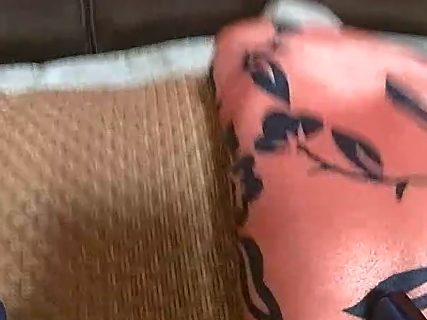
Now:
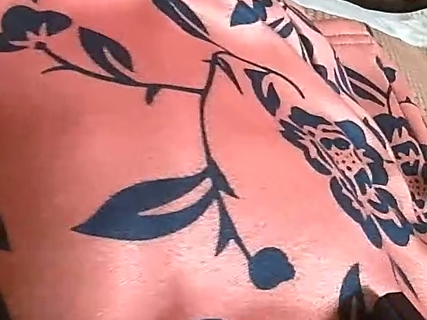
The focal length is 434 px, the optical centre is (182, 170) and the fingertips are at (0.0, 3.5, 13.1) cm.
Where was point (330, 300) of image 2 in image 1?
out of view
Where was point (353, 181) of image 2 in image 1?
out of view
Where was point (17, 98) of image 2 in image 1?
[284, 195]
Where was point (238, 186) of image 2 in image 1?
out of view
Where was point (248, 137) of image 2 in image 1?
out of view
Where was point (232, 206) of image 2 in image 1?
out of view
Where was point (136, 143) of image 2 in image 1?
[391, 234]
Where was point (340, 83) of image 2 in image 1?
out of view
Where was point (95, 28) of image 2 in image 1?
[345, 127]
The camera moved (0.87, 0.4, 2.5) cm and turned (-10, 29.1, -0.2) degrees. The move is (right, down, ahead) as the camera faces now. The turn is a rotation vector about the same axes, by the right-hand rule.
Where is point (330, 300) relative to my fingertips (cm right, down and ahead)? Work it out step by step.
Same point in image 1: out of view, so can't triangulate
Estimated depth ≈ 11.5 cm
Right of the camera ≈ 4.2 cm
Down from the camera ≈ 3.7 cm
Offset = (right, down, depth) - fingertips = (4.2, 3.7, 11.5) - (0.0, 3.5, 13.1) = (4.2, 0.2, -1.6) cm
Is that point where the fingertips would close? maybe
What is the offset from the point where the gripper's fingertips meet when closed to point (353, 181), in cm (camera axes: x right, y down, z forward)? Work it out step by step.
Same point in image 1: out of view, so can't triangulate
Estimated depth ≈ 16.3 cm
Right of the camera ≈ 6.8 cm
Down from the camera ≈ 0.4 cm
Offset = (right, down, depth) - fingertips = (6.8, 0.4, 16.3) - (0.0, 3.5, 13.1) = (6.8, -3.1, 3.2) cm
Is that point where the fingertips would close? no
